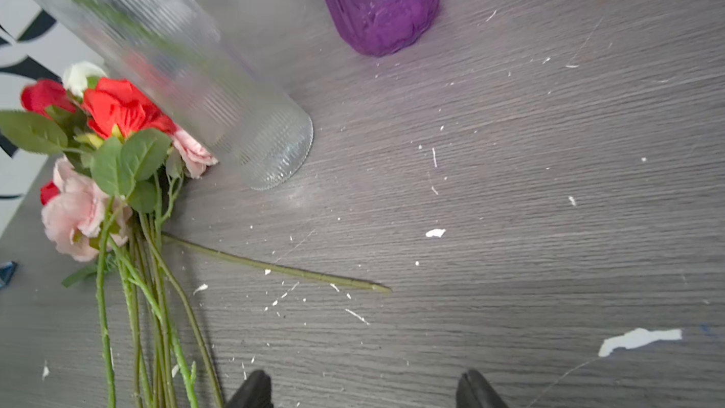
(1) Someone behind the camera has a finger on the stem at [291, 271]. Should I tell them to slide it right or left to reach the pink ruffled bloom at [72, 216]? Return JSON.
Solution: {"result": "left"}
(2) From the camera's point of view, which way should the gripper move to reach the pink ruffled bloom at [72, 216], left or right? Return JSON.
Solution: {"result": "left"}
